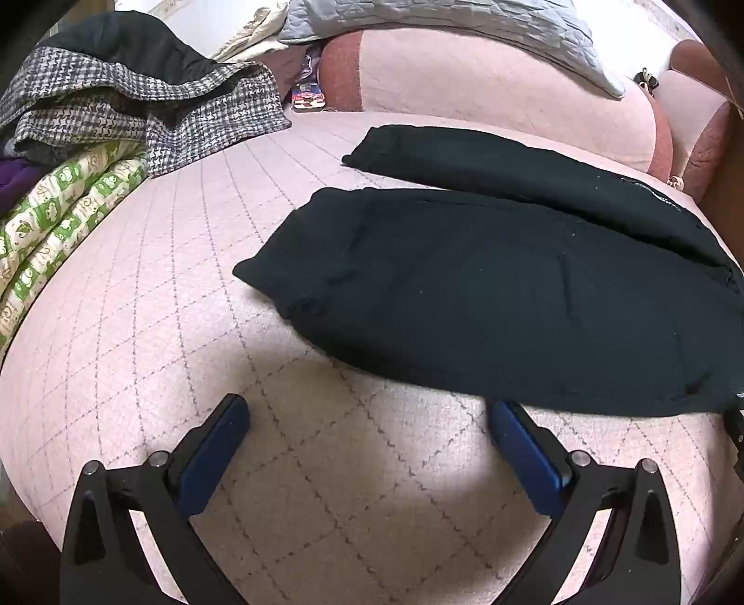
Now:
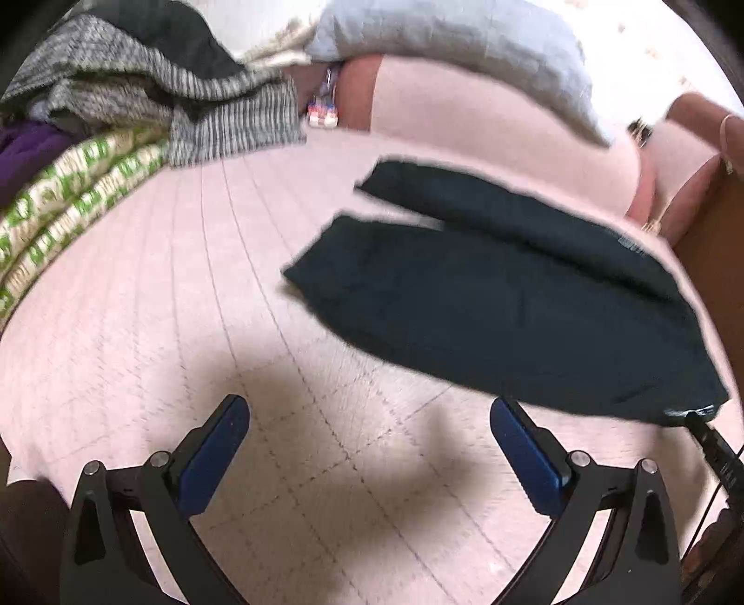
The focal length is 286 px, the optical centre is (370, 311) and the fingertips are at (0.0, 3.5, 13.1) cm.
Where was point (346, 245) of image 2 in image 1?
[326, 226]
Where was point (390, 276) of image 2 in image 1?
[388, 260]
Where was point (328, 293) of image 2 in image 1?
[302, 293]
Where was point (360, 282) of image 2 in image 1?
[348, 271]
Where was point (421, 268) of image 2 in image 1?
[430, 244]
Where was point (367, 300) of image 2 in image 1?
[357, 295]
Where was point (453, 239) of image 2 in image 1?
[467, 205]
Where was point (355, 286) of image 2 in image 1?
[341, 278]
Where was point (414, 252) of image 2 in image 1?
[418, 226]
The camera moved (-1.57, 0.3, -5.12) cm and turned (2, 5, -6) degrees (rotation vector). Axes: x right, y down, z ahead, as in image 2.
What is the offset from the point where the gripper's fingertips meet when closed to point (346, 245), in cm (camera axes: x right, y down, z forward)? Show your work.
Match in image 1: (326, 226)
Lens distortion: small
With the camera's turn undone = (326, 226) rotated by (-2, -5, 6) degrees = (309, 230)
Parallax in x = 309 - 346 = -37 px
Pixels from centre = 309 - 370 = -61 px
Depth = (focal length * move right - pixels from centre * move ahead) / parallax = (286 * (-1.57) - (-61) * (-5.12)) / (-37) = (-449.02 - 312.32) / (-37) = -761.34 / (-37) = 20.6 cm
Right of the camera ≈ -1.8 cm
Down from the camera ≈ -4.9 cm
From the fingertips = (right, down, depth) - fingertips = (-1.8, -4.9, 20.6) - (0.0, 3.5, 13.1) = (-1.8, -8.4, 7.5) cm
Would the fingertips close on that exact spot? no
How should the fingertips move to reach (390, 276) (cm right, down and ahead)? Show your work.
Match in image 1: (388, 260)
Lens distortion: small
With the camera's turn undone = (388, 260) rotated by (-2, -5, 6) degrees = (368, 271)
Parallax in x = 368 - 390 = -22 px
Pixels from centre = 368 - 370 = -2 px
Depth = (focal length * move right - pixels from centre * move ahead) / parallax = (286 * (-1.57) - (-2) * (-5.12)) / (-22) = (-449.02 - 10.24) / (-22) = -459.26 / (-22) = 20.9 cm
Right of the camera = (x - centre x) * depth / focal length = (390 - 370) * 20.9 / 286 = 1.5 cm
Down from the camera = (y - centre y) * depth / focal length = (276 - 311) * 20.9 / 286 = -2.6 cm
From the fingertips = (right, down, depth) - fingertips = (1.5, -2.6, 20.9) - (0.0, 3.5, 13.1) = (1.5, -6.1, 7.8) cm
Would the fingertips close on that exact spot? no
